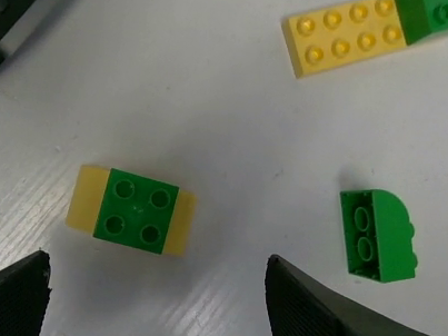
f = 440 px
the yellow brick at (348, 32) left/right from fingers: right: 10.0 centimeters
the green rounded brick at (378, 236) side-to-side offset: right: 10.8 centimeters
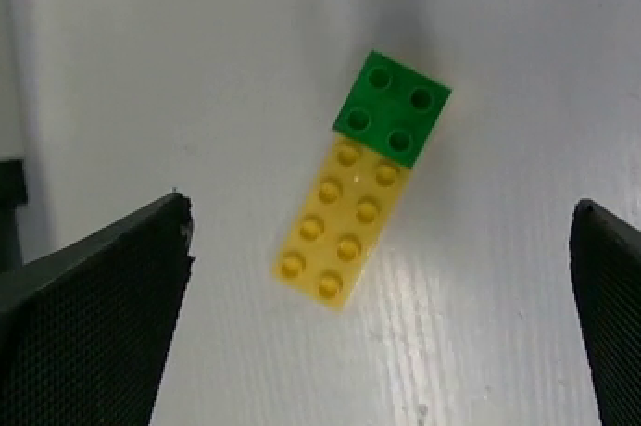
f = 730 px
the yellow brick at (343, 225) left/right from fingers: left: 1.9 centimeters
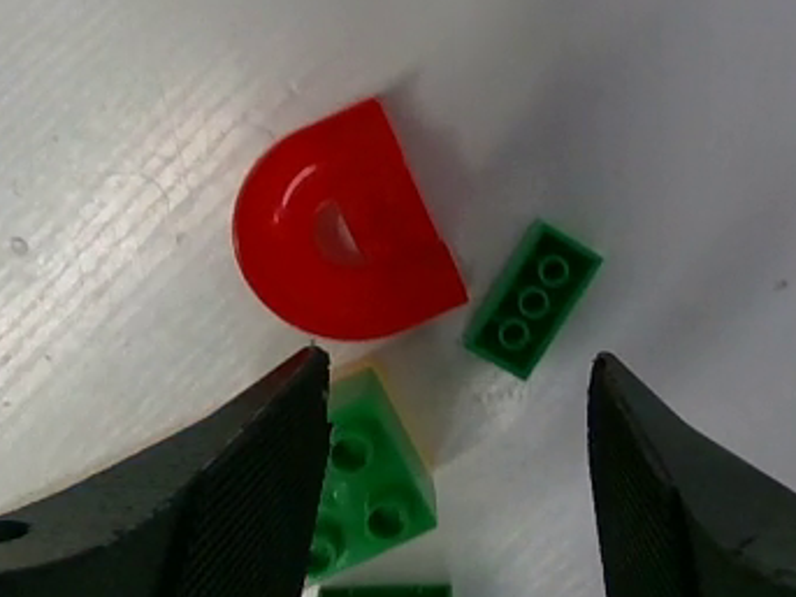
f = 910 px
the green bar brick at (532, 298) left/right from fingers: right: 1.4 centimeters
